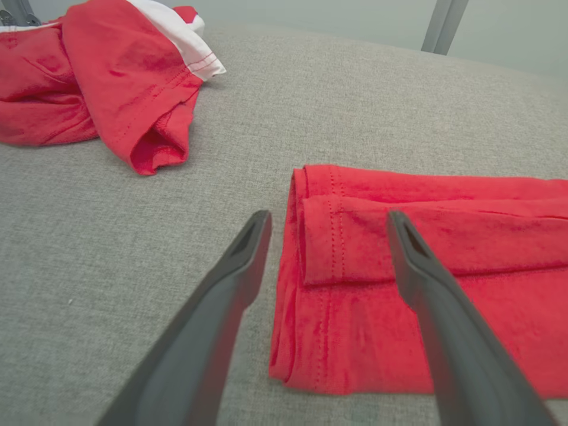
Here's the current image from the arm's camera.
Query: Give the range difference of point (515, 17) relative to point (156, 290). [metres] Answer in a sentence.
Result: Point (515, 17) is farther from the camera than point (156, 290) by 0.411 m.
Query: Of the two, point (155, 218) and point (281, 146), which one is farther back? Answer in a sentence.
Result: As for point (155, 218) and point (281, 146), the farther away is point (281, 146).
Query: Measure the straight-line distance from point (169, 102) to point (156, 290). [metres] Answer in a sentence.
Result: Going straight from point (169, 102) to point (156, 290) covers 0.124 m.
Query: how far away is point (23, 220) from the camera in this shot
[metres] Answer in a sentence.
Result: Point (23, 220) is at a depth of 0.166 m.
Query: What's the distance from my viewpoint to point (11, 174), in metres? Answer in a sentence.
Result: Looking through the camera, point (11, 174) is about 0.186 m away.
